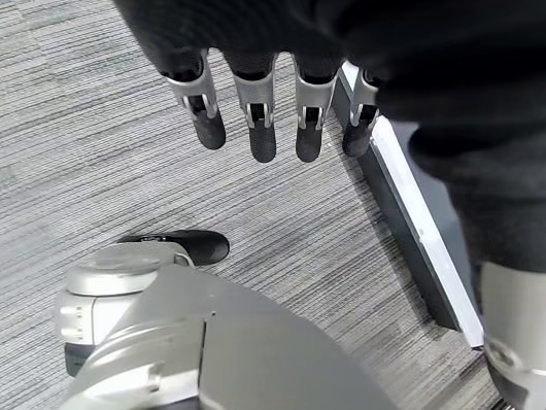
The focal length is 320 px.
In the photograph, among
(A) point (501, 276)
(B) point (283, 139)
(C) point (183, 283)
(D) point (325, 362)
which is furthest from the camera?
(B) point (283, 139)

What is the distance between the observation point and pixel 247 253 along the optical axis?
586 mm

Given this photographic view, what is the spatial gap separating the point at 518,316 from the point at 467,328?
1.901 ft

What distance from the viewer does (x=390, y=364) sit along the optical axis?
0.62 metres

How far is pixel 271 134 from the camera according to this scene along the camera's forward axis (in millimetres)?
175

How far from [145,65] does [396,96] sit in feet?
1.97

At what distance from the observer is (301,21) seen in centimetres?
6.6

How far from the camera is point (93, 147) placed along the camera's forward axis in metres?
0.54

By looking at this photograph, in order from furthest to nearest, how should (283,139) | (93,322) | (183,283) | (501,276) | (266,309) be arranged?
(283,139) > (93,322) > (183,283) > (266,309) > (501,276)

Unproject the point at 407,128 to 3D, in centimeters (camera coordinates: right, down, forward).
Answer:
(22.8, -12.9, 53.8)

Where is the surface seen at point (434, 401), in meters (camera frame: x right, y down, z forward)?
(0.339, 0.413, 0.640)

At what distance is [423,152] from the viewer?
2.48 inches

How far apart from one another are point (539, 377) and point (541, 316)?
0.066 ft

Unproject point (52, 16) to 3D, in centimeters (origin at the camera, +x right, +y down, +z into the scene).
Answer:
(-34.2, -29.2, 54.3)

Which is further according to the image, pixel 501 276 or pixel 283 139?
pixel 283 139

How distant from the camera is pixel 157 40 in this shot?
0.272 ft

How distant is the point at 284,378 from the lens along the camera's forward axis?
93 millimetres

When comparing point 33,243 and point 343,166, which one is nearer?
point 33,243

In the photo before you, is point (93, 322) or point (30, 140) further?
point (30, 140)

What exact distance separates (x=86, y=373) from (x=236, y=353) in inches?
1.73

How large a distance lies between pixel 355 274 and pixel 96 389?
0.59 meters

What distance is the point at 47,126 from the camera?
53.1cm

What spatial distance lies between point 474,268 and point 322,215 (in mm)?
557
